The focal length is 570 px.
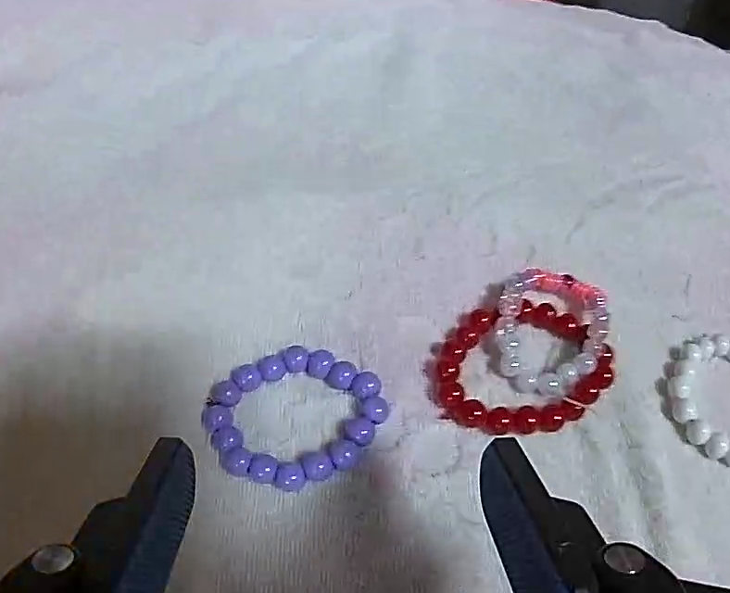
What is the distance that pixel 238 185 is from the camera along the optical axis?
0.259m

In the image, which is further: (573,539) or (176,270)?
(176,270)

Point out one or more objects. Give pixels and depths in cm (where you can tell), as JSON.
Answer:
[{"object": "red beaded bracelet", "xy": [500, 421]}, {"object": "pink-and-white beaded bracelet", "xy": [554, 336]}, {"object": "white towel", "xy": [149, 149], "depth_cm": 28.4}, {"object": "purple beaded bracelet", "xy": [295, 418]}]

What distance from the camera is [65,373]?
0.602ft

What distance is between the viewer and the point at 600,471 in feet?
0.554

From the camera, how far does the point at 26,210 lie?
245mm

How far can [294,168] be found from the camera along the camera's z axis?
27.0 cm

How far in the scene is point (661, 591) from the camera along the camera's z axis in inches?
2.54

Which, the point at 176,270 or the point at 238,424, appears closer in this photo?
the point at 238,424

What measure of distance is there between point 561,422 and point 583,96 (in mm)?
267

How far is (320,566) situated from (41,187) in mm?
235

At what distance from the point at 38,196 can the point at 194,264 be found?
0.110 m

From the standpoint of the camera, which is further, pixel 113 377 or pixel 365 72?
pixel 365 72

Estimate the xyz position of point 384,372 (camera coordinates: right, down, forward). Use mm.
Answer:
(7, 26, 193)

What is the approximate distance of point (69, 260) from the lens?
22.1cm

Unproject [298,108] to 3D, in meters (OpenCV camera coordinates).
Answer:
(-0.037, -0.109, 0.315)

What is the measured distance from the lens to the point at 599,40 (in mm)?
462

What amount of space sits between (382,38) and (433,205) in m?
0.217
